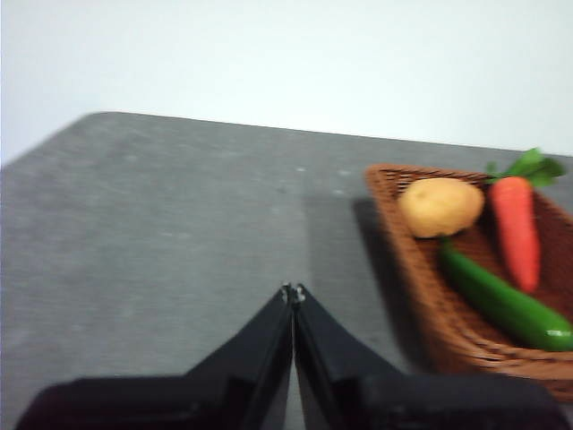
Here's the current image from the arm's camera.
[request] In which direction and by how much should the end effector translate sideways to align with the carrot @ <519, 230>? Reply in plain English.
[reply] Approximately 21.7cm right.
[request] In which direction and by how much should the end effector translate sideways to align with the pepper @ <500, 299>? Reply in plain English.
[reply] Approximately 15.8cm right.
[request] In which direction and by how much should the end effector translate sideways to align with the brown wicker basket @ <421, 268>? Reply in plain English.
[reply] Approximately 9.1cm right.
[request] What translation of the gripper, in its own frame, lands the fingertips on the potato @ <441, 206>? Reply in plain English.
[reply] Go 14.6cm right, 6.0cm down and 26.2cm forward.
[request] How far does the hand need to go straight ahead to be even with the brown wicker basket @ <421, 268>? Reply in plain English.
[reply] 14.2cm along the approach axis.
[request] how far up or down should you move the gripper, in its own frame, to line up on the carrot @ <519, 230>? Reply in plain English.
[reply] You'd move 7.9cm down.
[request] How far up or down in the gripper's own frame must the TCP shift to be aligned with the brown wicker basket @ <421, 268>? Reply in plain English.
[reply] The gripper should go 6.4cm down.
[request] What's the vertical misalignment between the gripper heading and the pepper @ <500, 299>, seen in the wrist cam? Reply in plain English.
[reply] Offset is 9.7cm down.
